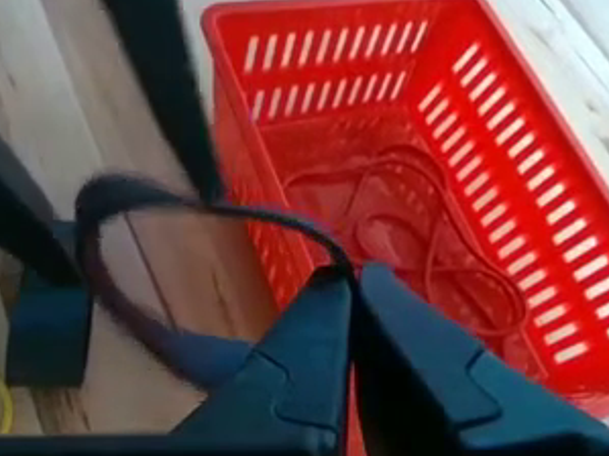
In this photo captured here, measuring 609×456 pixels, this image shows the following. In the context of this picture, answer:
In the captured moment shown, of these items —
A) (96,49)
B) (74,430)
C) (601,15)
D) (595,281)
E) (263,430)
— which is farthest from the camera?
(601,15)

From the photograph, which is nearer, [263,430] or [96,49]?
[263,430]

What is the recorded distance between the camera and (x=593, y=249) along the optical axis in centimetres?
22.0

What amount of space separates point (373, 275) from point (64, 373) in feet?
0.380

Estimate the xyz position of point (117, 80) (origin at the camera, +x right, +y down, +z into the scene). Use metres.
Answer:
(-0.072, -0.057, 0.249)

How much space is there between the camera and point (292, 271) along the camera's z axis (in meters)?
0.198

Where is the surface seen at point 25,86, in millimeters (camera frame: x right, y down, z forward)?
(-102, -52, 236)

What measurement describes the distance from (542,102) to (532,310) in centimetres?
7.5

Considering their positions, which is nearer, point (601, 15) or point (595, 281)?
point (595, 281)

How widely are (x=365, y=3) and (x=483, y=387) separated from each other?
0.186 meters

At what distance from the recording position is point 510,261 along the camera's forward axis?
249mm

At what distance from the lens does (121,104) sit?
0.245 meters

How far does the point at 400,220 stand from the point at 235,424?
19.8 centimetres

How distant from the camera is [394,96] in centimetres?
27.5

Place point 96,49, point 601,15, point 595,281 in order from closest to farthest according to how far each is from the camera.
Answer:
1. point 595,281
2. point 96,49
3. point 601,15

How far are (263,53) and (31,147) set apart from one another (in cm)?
8.7

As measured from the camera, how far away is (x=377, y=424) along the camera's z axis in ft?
0.277

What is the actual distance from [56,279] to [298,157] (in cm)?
15.5

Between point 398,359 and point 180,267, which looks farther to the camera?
point 180,267

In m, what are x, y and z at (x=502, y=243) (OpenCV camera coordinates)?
(0.074, 0.005, 0.251)

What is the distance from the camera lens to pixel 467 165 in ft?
0.855

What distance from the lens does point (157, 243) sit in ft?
0.733

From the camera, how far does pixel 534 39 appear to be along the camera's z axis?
0.337 metres
